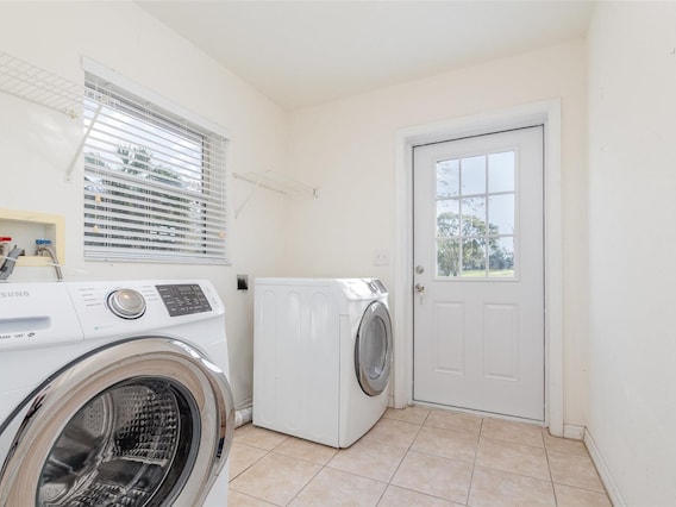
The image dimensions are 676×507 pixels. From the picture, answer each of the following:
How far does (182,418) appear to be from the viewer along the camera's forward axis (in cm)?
110

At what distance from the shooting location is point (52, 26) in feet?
5.01

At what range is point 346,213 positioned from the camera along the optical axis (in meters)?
2.74

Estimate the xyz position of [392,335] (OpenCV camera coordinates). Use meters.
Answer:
(0.38, 0.56, 2.39)

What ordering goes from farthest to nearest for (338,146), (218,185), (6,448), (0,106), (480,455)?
(338,146) > (218,185) > (480,455) > (0,106) > (6,448)

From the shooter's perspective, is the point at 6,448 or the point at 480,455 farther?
the point at 480,455

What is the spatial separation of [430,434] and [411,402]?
18.9 inches

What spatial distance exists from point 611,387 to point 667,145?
1.06 meters

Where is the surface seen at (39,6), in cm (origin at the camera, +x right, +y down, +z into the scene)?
(-123, -102, 149)

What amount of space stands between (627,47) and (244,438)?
2.60 metres

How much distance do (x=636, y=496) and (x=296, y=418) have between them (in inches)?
60.4

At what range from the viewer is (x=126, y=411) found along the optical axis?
3.41ft

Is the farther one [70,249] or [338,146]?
[338,146]

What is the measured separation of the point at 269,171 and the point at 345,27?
42.7 inches

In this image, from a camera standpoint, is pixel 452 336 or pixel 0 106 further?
pixel 452 336

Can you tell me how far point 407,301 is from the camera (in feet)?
8.34

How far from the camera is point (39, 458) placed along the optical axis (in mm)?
758

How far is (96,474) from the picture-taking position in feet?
3.27

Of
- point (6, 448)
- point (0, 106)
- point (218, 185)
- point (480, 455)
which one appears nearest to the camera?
point (6, 448)

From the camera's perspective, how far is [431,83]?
2.47 m

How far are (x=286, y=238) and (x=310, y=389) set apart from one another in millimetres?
1355

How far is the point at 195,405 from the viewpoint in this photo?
3.54 feet

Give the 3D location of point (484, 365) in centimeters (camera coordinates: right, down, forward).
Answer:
(101, 77, 235)
